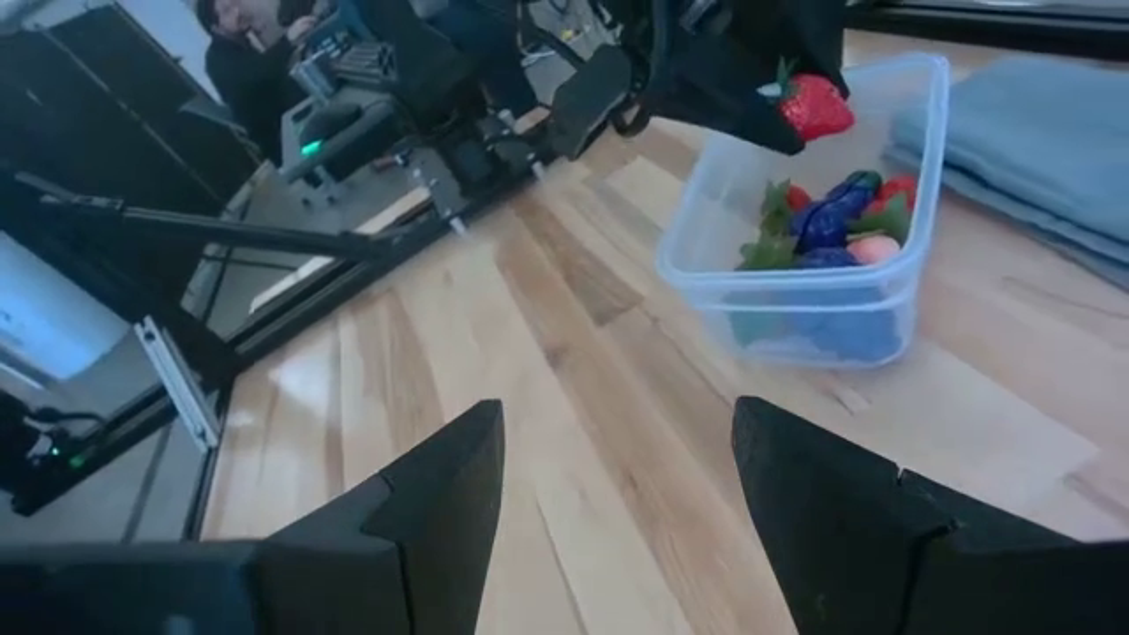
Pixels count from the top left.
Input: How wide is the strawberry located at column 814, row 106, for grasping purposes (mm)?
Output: 28 mm
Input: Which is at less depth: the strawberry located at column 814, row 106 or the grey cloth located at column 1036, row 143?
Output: the strawberry
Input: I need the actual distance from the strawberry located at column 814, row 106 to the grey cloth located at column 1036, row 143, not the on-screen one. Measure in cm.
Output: 15.8 cm
